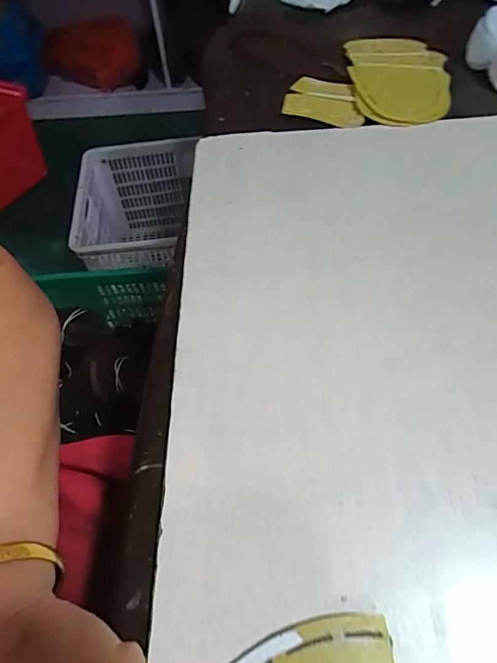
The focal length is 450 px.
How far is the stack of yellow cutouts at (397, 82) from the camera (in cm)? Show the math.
Edges: (349, 76), (450, 76)
Actual span: about 10.8 cm
Span in the image = 450 - 349 = 101 px
Distance from the camera = focal length * actual span / span in the image = 450 * 10.8 / 101 = 48.1 cm
